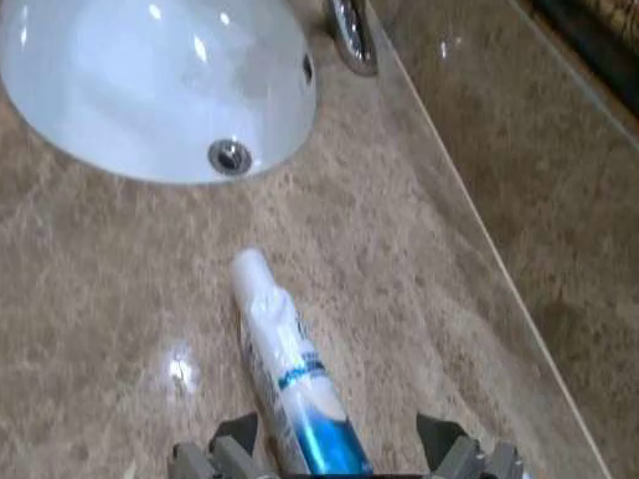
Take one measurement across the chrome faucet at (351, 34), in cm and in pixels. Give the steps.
Physical size ≈ 4.2 cm
Edge pixels: (335, 38), (368, 30)
Apparent size = sqrt((368 - 335)^2 + (38 - 30)^2) = 34 px
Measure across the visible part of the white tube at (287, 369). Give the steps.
Physical size ≈ 4.0 cm
Edge pixels: (253, 385), (319, 355)
Apparent size = sqrt((319 - 253)^2 + (385 - 355)^2) = 72 px
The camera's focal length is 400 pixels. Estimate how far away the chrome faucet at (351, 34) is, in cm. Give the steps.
Distance = focal length * physical size / apparent size = 400 * 4.2 / 34 = 49.4 cm
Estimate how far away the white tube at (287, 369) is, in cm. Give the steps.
Distance = focal length * physical size / apparent size = 400 * 4.0 / 72 = 22.2 cm
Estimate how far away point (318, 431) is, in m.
0.21
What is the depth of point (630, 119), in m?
0.27
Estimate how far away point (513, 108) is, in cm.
36.3
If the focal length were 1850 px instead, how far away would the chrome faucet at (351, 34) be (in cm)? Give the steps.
Distance = focal length * physical size / apparent size = 1850 * 4.2 / 34 = 228.5 cm
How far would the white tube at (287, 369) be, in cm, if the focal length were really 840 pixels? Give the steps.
Distance = focal length * physical size / apparent size = 840 * 4.0 / 72 = 46.7 cm
